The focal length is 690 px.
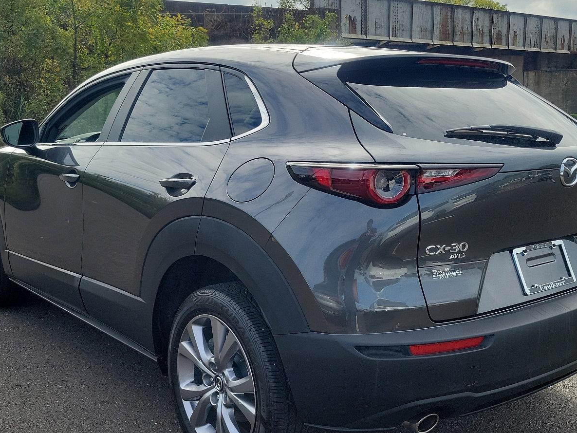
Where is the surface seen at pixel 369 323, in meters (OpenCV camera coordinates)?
(0.26, 0.34, 2.19)

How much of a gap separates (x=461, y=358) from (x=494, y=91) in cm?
129

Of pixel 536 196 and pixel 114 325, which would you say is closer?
pixel 536 196

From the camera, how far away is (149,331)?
10.1ft

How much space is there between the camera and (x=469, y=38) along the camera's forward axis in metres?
36.5

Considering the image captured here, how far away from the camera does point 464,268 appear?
230 centimetres

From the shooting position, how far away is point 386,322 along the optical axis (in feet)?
7.19

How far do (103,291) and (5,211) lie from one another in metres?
1.48

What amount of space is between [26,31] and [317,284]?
975 inches

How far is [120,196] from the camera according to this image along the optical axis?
10.4 feet

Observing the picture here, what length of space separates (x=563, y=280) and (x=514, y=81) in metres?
1.09

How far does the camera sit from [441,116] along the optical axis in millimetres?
2570

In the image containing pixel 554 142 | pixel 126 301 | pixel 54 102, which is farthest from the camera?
pixel 54 102

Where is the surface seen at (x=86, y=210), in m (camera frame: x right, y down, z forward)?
(-1.01, -0.03, 3.45)

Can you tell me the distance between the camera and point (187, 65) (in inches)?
127

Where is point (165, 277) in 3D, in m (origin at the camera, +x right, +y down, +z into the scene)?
(-0.53, 0.26, 2.94)

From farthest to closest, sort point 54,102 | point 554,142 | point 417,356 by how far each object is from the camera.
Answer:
point 54,102, point 554,142, point 417,356

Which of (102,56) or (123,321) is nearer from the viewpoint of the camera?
(123,321)

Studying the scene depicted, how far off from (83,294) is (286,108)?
162 centimetres

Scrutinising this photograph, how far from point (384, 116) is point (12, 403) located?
7.58ft

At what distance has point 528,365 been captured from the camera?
7.78ft

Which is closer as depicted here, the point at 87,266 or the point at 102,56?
the point at 87,266

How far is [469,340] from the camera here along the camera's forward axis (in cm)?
224
